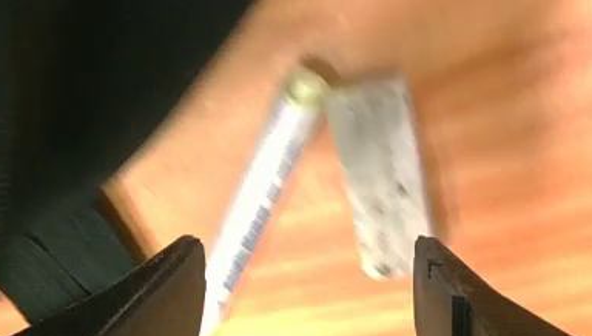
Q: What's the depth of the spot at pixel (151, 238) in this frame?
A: 21 cm
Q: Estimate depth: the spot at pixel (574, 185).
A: 17 cm
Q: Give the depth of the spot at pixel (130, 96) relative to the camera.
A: 16 cm
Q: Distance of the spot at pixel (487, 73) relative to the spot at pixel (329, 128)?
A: 4 cm
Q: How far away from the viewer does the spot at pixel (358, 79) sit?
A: 17 cm
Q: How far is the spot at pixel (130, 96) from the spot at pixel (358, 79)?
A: 6 cm
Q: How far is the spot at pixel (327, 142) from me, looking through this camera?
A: 18 cm
